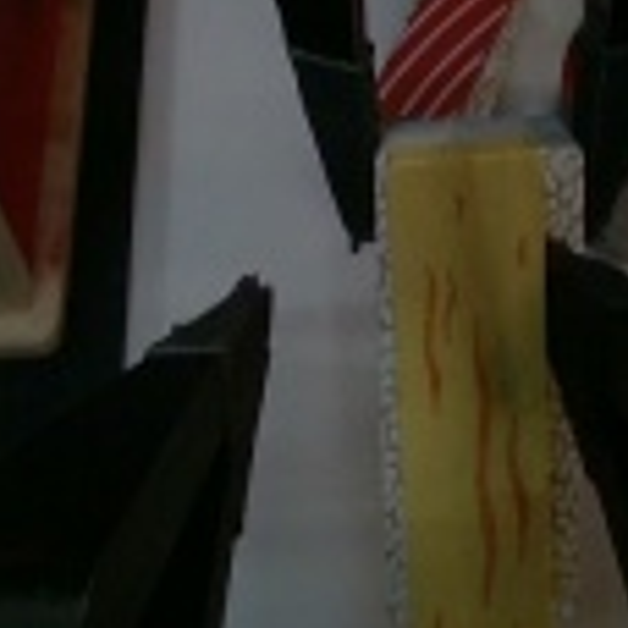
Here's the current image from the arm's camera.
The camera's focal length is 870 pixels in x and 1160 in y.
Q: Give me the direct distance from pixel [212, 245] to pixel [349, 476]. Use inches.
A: Best guess: 2.9 inches.
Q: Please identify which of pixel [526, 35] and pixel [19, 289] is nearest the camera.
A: The nearer one is pixel [19, 289].
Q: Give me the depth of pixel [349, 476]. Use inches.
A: 10.5 inches or so.
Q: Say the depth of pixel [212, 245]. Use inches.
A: I'd estimate 11.4 inches.
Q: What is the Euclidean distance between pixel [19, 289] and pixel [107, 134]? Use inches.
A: Around 2.2 inches, point to point.
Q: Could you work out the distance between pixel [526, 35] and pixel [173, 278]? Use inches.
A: 5.7 inches
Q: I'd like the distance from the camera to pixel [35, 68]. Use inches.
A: I'd estimate 10.8 inches.
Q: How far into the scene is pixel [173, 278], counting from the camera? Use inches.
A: Its depth is about 11.2 inches.
